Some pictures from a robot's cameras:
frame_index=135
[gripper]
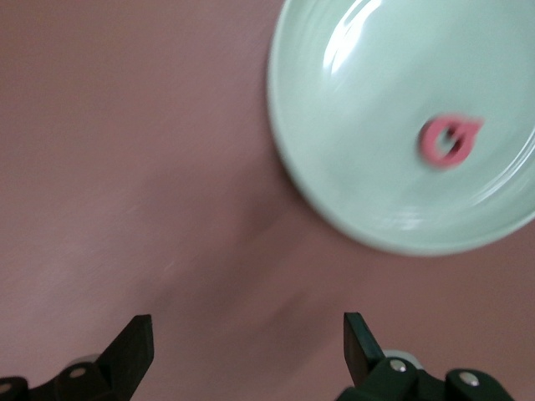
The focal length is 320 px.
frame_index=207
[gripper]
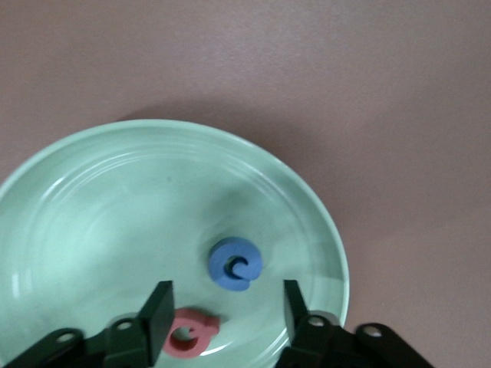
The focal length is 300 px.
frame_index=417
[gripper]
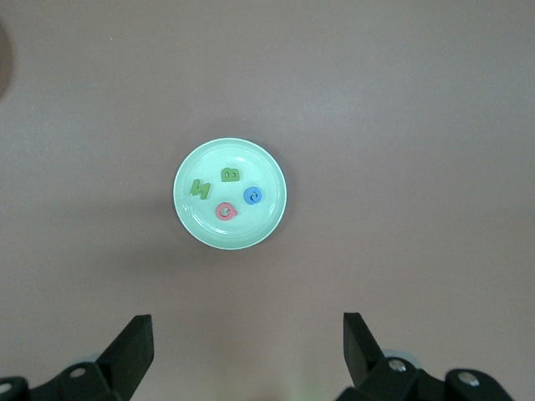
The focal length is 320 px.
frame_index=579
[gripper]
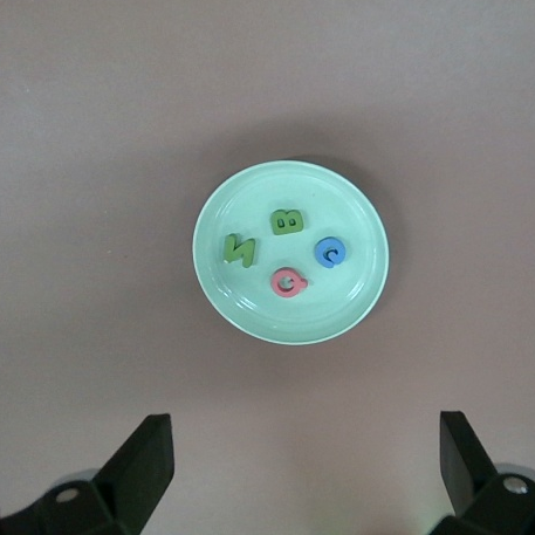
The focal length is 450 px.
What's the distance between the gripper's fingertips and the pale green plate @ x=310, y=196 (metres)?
0.317
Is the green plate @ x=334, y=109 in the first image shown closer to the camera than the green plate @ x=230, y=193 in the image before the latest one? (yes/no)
Yes.
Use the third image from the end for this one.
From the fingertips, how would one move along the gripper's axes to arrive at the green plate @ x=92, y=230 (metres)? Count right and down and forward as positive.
(-0.077, -0.033, +0.009)
